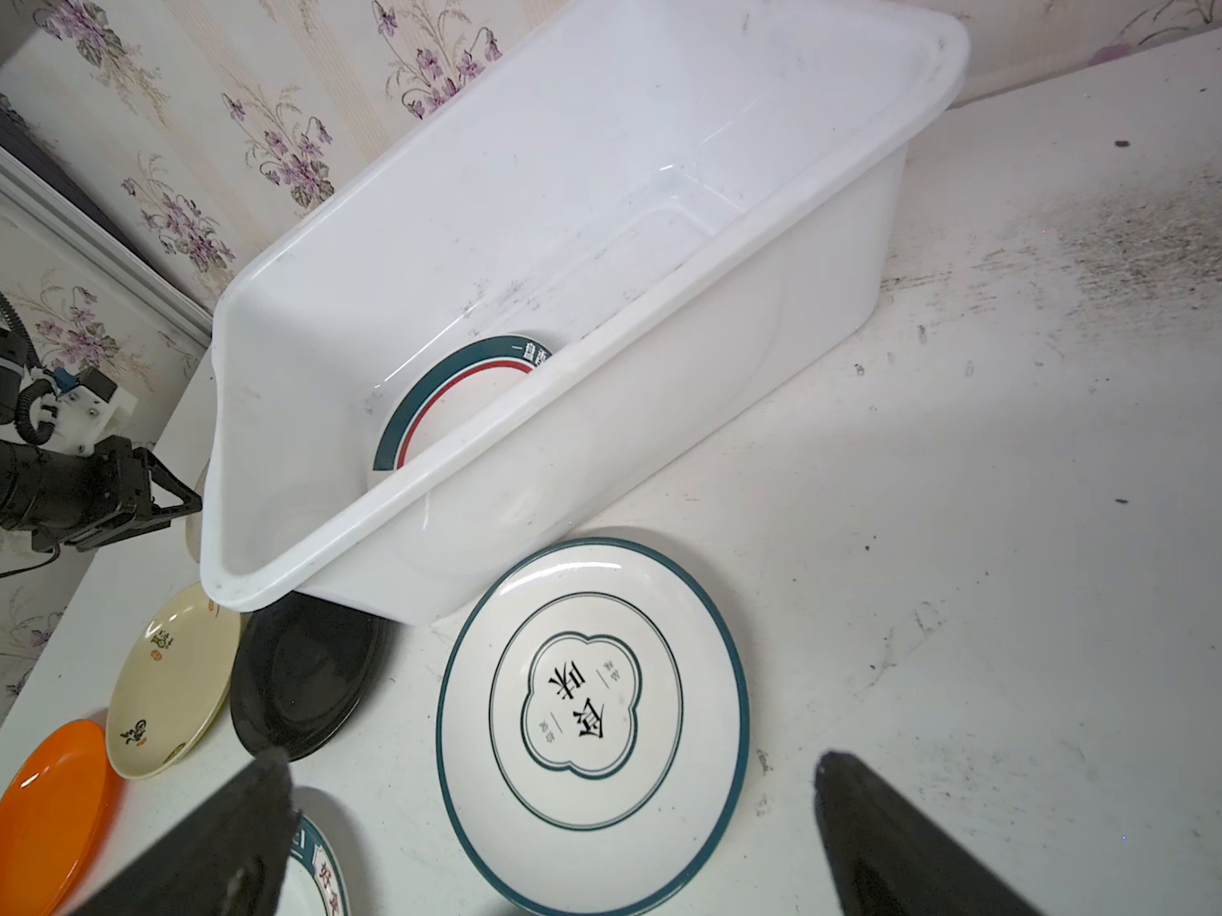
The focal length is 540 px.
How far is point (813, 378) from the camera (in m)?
0.339
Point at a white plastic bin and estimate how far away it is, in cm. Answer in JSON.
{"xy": [637, 205], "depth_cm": 48.8}
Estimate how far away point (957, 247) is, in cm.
33.9
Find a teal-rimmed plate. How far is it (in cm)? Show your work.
Location: (595, 687)
Opposite edges: (436, 731), (747, 731)
Apparent size = 747 − 436 = 311 px
Real size ≈ 17.7 cm
Distance = focal length × real size / apparent size = 540 × 17.7 / 311 = 30.7 cm
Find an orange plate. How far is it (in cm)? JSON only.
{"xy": [52, 818], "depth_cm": 45.2}
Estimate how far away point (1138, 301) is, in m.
0.280
